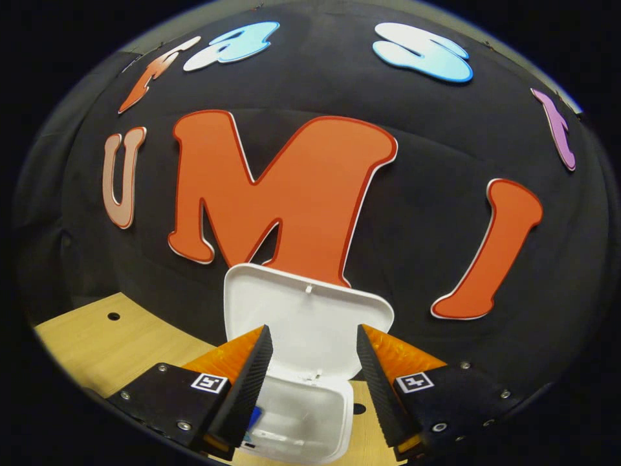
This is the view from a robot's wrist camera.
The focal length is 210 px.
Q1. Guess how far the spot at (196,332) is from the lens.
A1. 18.1 in.

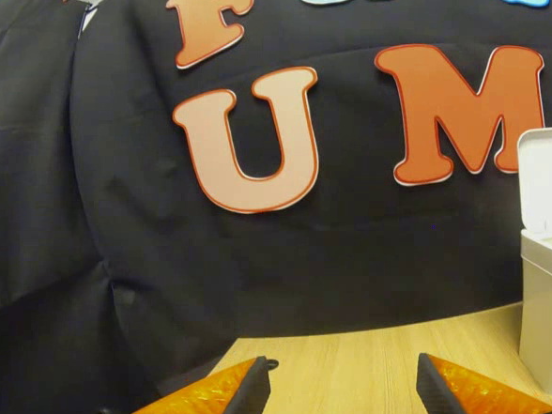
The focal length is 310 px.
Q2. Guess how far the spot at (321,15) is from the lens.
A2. 19.5 in.

